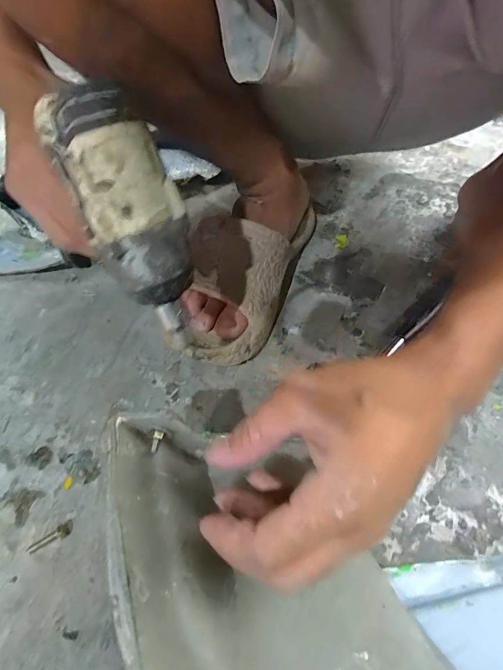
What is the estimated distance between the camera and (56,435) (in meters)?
0.342

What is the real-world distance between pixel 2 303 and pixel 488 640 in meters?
0.540

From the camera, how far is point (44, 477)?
31.8 cm

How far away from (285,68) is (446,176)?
43.0cm

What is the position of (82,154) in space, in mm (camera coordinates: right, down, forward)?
(-91, -97, 198)

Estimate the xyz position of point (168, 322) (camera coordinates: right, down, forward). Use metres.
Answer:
(-0.059, -0.009, 0.263)

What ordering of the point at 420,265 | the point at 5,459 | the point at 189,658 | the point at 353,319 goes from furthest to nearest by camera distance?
the point at 420,265 → the point at 353,319 → the point at 5,459 → the point at 189,658

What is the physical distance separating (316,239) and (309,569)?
0.405 metres

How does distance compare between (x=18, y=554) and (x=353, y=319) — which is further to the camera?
(x=353, y=319)

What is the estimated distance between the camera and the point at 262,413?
0.640 ft

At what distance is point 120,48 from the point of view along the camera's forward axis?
22.8 centimetres

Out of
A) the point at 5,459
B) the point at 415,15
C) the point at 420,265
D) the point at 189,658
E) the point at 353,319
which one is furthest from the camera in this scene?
the point at 420,265

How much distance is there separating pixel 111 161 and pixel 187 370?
0.720ft

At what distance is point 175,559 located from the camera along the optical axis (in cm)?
19.7

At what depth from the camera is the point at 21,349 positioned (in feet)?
1.343

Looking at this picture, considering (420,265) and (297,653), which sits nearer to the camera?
(297,653)

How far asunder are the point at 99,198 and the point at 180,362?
20.4 centimetres

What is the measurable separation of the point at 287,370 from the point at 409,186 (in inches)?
14.67

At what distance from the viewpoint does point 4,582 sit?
0.271m

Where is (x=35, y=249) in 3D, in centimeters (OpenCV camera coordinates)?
(-29.0, -11.5, 49.3)

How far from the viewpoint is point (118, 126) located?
0.651 feet

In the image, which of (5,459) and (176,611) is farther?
(5,459)

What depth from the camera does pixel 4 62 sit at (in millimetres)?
248
